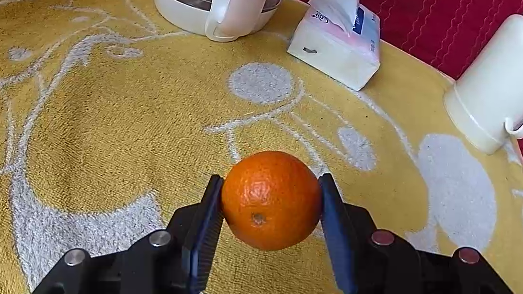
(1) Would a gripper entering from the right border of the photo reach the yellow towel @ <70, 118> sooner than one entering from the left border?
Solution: no
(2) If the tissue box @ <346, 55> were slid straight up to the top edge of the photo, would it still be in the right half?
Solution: yes
